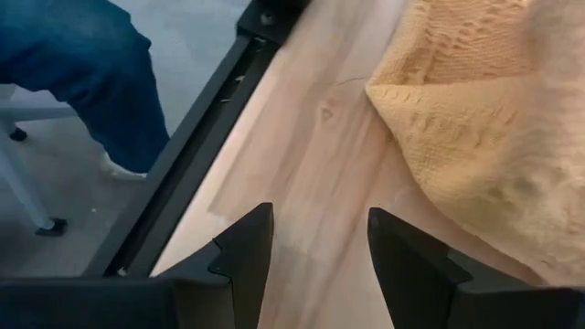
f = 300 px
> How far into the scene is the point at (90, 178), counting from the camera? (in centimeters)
about 88.0 cm
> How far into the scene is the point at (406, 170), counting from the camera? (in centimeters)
about 12.6 cm
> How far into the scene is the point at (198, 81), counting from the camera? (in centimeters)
about 105.0 cm
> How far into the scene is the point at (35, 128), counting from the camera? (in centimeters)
about 91.0 cm
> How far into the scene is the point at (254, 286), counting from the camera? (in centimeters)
about 7.7 cm
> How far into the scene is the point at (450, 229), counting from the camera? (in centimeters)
about 11.7 cm
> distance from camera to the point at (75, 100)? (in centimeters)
about 48.3 cm
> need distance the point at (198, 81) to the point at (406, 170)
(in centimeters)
about 104.4 cm
